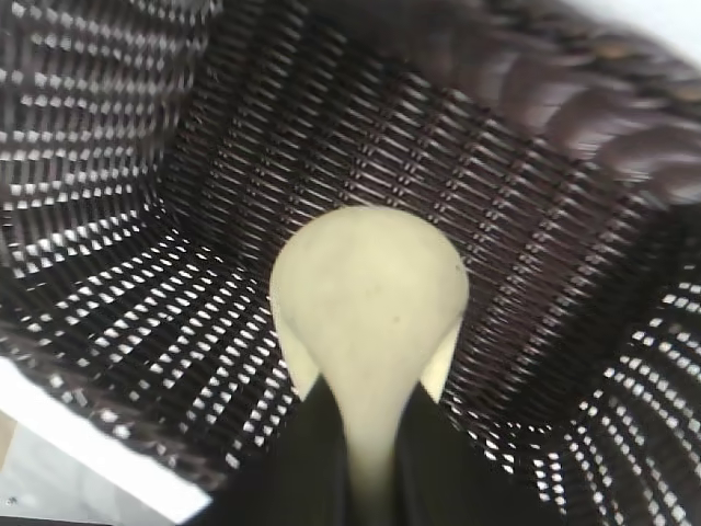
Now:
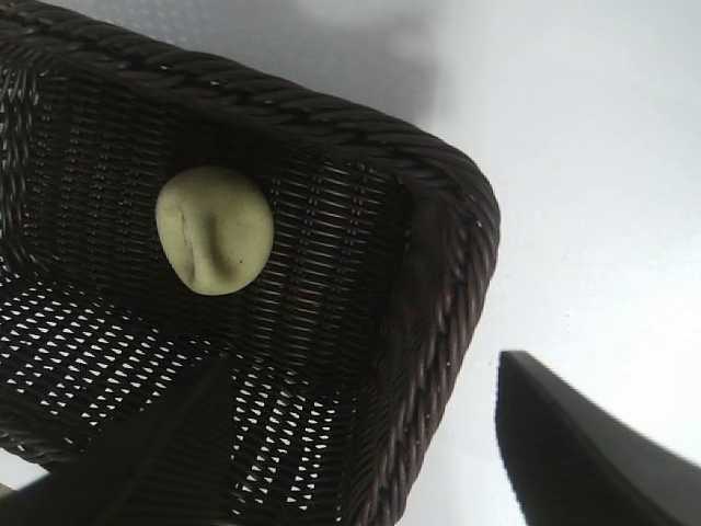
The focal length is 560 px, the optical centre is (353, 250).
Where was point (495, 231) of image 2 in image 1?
out of view
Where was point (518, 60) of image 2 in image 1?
out of view
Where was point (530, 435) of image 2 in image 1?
on the gripper
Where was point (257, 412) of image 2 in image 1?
hidden
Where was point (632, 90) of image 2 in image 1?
out of view
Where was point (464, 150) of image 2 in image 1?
out of view
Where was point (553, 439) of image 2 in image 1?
on the gripper
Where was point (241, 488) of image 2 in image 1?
out of view
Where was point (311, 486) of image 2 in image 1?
out of view
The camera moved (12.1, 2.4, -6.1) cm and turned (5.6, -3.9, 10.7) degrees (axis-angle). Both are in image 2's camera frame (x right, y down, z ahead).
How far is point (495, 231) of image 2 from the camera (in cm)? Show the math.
Same point in image 1: out of view, so can't triangulate
Depth ≈ 17.1 cm
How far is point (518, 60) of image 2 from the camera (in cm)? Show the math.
Same point in image 1: out of view, so can't triangulate
Depth ≈ 25.4 cm
